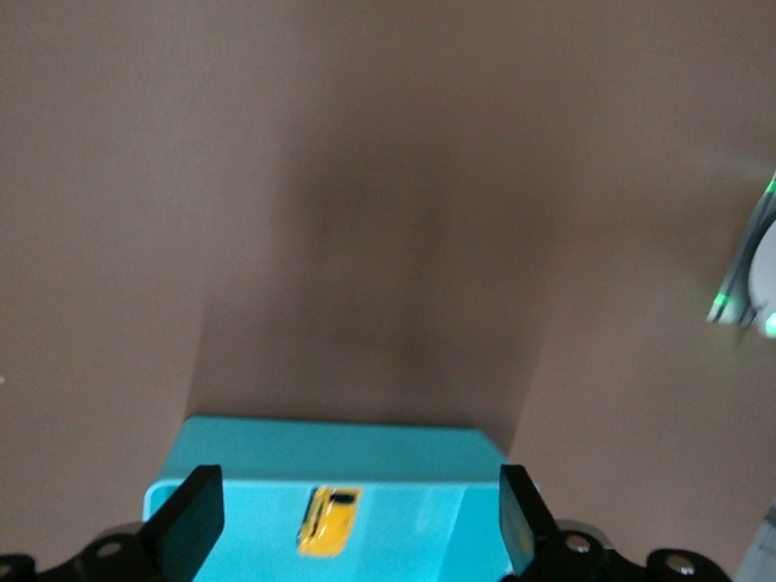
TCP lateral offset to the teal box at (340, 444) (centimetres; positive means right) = -3.6
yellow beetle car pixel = (329, 520)
